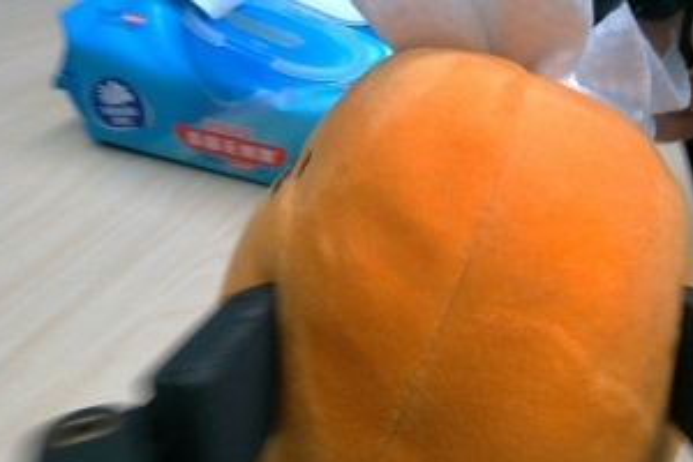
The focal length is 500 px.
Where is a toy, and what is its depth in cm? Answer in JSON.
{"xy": [467, 303], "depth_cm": 7.3}
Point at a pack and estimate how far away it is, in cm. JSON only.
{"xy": [222, 95], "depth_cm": 24.1}
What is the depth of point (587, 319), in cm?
7.5
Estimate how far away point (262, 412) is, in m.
0.08
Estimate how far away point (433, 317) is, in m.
0.07
